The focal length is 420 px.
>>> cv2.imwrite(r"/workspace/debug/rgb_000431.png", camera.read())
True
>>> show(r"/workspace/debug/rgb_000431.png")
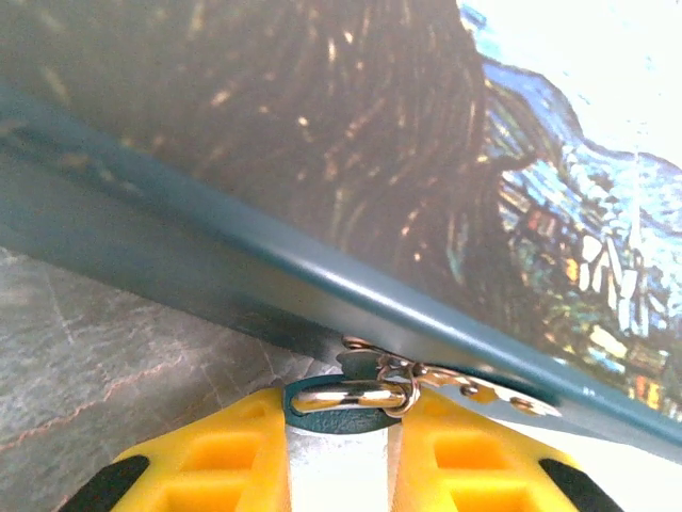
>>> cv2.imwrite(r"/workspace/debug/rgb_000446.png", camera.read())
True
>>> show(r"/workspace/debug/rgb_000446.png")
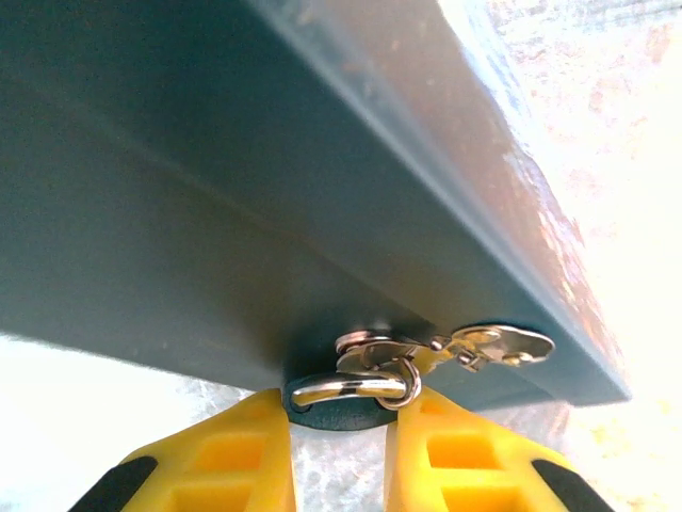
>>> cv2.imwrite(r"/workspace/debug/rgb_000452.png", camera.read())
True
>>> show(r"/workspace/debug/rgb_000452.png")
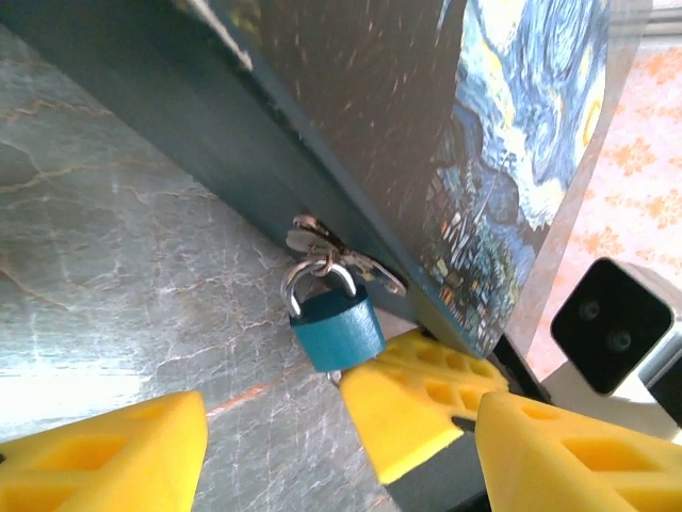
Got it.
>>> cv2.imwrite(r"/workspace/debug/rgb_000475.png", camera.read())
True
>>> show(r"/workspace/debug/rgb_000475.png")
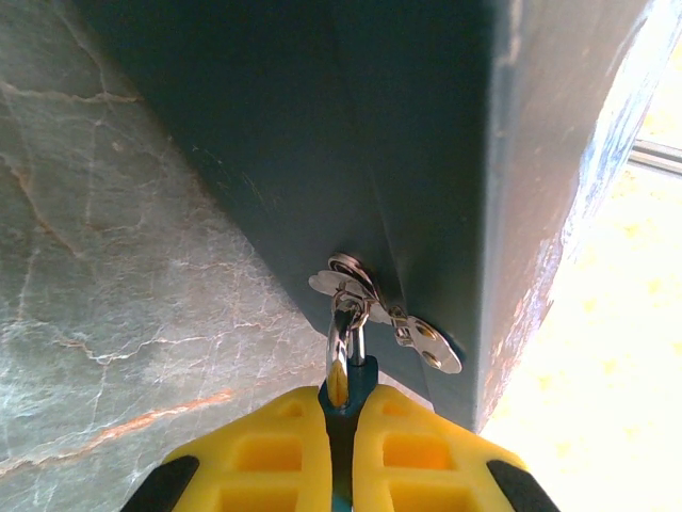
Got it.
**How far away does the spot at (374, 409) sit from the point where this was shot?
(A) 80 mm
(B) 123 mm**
A

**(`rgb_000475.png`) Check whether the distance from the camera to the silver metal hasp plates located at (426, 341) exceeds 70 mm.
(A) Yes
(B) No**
A

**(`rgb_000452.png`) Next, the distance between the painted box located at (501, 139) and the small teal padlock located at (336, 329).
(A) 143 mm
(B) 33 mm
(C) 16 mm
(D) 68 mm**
D

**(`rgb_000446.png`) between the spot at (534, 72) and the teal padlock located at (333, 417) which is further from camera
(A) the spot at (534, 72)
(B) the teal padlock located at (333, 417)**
A

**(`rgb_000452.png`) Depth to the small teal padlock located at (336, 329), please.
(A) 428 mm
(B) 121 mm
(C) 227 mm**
B

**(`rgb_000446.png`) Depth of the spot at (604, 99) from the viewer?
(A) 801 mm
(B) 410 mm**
B

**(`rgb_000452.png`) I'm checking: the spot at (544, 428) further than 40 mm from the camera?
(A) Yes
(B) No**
A

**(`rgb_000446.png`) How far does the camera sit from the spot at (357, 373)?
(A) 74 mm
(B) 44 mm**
A

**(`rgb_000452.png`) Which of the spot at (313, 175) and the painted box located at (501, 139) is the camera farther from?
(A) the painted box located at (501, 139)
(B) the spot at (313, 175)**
A

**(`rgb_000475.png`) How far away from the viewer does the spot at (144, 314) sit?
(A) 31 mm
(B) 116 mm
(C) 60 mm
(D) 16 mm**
B

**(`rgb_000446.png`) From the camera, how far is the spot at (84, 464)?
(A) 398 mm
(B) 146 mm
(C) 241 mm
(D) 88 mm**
B

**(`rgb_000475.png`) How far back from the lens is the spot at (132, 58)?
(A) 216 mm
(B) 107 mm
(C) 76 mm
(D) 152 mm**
C

